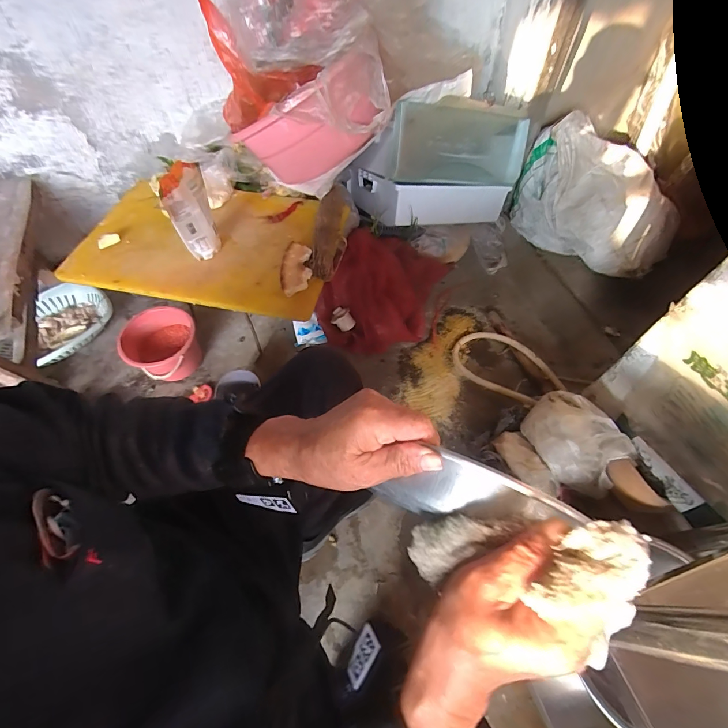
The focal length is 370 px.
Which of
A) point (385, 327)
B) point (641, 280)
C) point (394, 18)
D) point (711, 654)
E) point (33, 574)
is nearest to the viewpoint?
point (33, 574)

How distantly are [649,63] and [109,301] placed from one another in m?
1.92

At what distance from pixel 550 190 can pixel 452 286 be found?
0.46 meters

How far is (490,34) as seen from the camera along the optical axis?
1.03 m

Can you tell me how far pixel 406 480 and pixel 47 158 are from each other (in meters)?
1.19

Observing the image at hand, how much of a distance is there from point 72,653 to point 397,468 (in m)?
0.21

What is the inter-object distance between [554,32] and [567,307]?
71.7 centimetres

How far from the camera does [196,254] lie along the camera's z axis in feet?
2.58

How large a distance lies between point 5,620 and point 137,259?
0.78 metres

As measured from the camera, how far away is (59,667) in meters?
0.18

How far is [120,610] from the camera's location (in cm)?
22.9

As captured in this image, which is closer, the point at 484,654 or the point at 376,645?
the point at 484,654

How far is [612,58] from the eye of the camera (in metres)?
1.20

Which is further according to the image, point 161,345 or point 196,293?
point 161,345

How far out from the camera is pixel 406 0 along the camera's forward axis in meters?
0.72

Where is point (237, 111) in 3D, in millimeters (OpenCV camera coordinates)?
(-285, -570, 835)

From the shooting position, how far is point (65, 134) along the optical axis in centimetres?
89.1

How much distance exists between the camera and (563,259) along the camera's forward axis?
50.22 inches

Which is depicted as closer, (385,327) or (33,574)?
(33,574)

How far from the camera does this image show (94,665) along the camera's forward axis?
19.8cm

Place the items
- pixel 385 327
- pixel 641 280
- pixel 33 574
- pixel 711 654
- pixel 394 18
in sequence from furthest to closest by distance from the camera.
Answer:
pixel 641 280, pixel 385 327, pixel 394 18, pixel 711 654, pixel 33 574

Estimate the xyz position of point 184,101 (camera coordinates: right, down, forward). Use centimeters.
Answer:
(-44.8, -65.6, 92.5)

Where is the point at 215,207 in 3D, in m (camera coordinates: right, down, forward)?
(-0.362, -0.380, 0.901)
